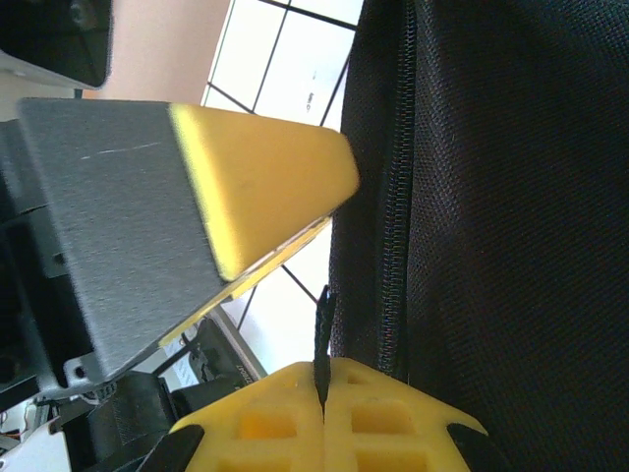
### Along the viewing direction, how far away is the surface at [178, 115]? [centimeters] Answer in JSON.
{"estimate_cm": 7.1}

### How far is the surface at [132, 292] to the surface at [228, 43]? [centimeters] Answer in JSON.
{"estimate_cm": 41.7}

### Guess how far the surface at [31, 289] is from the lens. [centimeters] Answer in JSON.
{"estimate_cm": 8.6}

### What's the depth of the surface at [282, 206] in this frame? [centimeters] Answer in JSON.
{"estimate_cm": 7.8}

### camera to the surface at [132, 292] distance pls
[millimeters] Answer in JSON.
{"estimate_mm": 75}

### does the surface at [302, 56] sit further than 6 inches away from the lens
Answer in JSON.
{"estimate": true}

